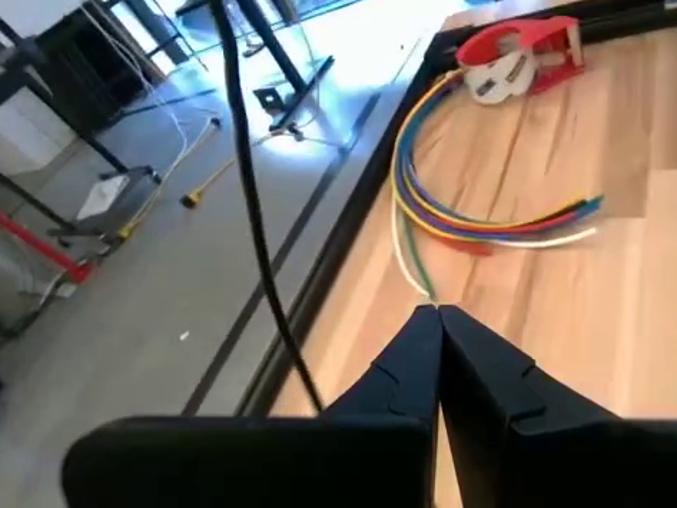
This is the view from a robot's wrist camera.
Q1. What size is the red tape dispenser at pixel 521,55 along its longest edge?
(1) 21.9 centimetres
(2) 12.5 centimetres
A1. 2

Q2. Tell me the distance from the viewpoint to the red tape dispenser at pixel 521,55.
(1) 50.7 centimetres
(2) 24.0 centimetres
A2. 1

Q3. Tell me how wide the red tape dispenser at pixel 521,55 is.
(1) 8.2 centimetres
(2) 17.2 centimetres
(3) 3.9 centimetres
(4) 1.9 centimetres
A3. 1

